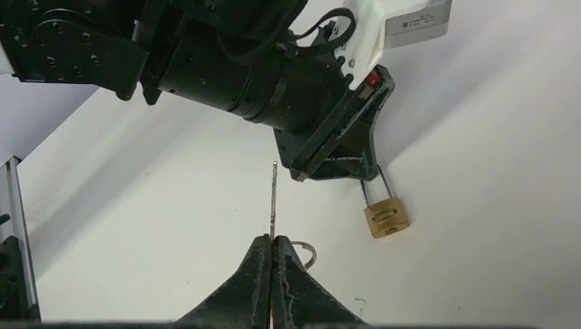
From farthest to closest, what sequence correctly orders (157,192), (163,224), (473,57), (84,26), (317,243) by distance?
1. (157,192)
2. (163,224)
3. (473,57)
4. (317,243)
5. (84,26)

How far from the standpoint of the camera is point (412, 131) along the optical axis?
403 mm

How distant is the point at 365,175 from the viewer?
385 millimetres

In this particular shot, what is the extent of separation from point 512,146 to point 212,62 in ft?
0.80

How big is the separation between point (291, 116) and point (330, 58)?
0.05m

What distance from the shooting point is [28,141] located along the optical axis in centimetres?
77.2

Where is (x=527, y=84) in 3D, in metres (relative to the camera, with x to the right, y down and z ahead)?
(0.198, -0.066, 0.376)

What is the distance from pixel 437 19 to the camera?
26.4 cm

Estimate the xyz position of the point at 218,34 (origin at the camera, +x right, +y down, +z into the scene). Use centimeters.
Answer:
(-4.1, -7.2, 24.9)

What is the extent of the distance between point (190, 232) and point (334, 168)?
0.18 metres

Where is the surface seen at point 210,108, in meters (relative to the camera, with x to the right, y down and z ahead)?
(-0.104, -0.071, 0.565)

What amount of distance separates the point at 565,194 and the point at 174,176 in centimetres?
39.5

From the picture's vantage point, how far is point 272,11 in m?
0.24

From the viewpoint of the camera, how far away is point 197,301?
40.7 centimetres

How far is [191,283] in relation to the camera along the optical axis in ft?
1.38

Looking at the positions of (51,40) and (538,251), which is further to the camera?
(538,251)

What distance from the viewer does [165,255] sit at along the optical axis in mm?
459

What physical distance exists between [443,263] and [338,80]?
156 millimetres

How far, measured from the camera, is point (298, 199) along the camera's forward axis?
418mm

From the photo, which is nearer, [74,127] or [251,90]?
[251,90]

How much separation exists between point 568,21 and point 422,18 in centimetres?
21.7

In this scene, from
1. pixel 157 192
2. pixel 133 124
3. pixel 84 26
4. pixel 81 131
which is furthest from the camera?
pixel 81 131

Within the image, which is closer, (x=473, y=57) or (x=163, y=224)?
(x=473, y=57)
